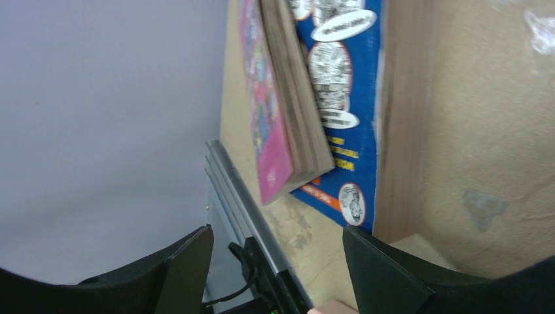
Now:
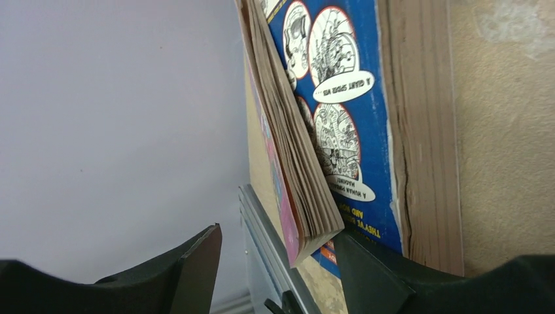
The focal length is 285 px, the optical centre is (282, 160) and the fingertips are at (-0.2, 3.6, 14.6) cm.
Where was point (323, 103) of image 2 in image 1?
[321, 41]
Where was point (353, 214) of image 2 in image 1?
[332, 142]
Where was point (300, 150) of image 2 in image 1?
[298, 90]
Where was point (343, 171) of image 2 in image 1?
[330, 104]
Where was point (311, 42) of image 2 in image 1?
out of view
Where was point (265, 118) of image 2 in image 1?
[263, 59]
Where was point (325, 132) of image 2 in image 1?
[319, 69]
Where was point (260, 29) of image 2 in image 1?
out of view
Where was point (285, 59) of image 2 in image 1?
[289, 2]
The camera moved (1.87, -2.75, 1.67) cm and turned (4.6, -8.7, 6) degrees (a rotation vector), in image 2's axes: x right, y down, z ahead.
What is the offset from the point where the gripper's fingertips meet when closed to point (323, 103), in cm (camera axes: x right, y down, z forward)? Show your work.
In image 1: (321, 41)
Lens distortion: small
Without the rotation = (321, 41) rotated by (-4.6, 8.7, -6) degrees = (353, 58)
Shift in y = 58 - 103 = -45 px
Pixels from centre = 58 - 160 = -102 px
Depth = (focal length · move down - pixels from centre · move ahead) / shift = (285 · (-2.75) - (-102) · 1.67) / (-45) = (-783.75 - (-170.34)) / (-45) = -613.41 / (-45) = 13.6 cm
Right of the camera = (x - centre x) · depth / focal length = (323 - 282) · 13.6 / 285 = 2.0 cm
Down from the camera = (y - centre y) · depth / focal length = (103 - 160) · 13.6 / 285 = -2.7 cm
Offset = (right, down, depth) - fingertips = (2.0, -2.7, 13.6) - (-0.2, 3.6, 14.6) = (2.2, -6.3, -1.0) cm
Would closing now pinch that exact spot? no
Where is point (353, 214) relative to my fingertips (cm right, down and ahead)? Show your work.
In image 1: (332, 142)
Lens distortion: small
Without the rotation = (332, 142) rotated by (-4.6, 8.7, -6) degrees = (377, 157)
Shift in y = 157 - 214 = -57 px
Pixels from centre = 157 - 160 = -3 px
Depth = (focal length · move down - pixels from centre · move ahead) / shift = (285 · (-2.75) - (-3) · 1.67) / (-57) = (-783.75 - (-5.01)) / (-57) = -778.74 / (-57) = 13.7 cm
Right of the camera = (x - centre x) · depth / focal length = (353 - 282) · 13.7 / 285 = 3.4 cm
Down from the camera = (y - centre y) · depth / focal length = (214 - 160) · 13.7 / 285 = 2.6 cm
Offset = (right, down, depth) - fingertips = (3.4, 2.6, 13.7) - (-0.2, 3.6, 14.6) = (3.6, -1.0, -0.9) cm
Would closing now pinch that exact spot? maybe
